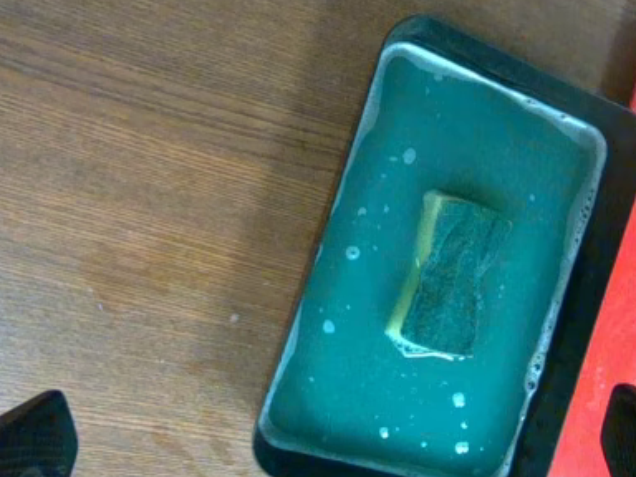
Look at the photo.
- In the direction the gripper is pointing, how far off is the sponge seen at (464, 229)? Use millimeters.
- 223mm.
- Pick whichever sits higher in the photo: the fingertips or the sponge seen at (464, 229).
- The sponge seen at (464, 229).
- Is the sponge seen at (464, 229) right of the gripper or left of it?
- Right.
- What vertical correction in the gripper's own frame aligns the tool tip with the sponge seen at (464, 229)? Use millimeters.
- Down: 72mm.
